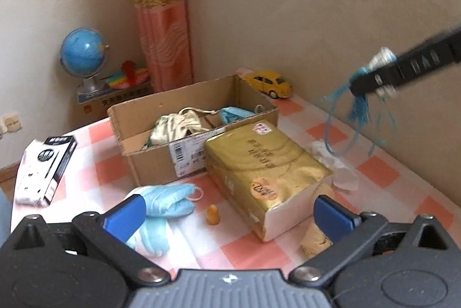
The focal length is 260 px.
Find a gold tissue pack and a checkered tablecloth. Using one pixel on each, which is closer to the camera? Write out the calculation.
Gold tissue pack: pixel (264, 169), depth ≈ 27.9 cm
Checkered tablecloth: pixel (409, 180), depth ≈ 32.4 cm
Comparison: 27.9 < 32.4
Closer to the camera: gold tissue pack
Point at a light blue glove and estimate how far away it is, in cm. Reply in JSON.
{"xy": [165, 201], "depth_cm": 24.3}
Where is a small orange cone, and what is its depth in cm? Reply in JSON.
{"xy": [213, 214], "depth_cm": 28.8}
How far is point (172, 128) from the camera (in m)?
0.39
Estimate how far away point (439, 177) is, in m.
0.30
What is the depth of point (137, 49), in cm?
121.8
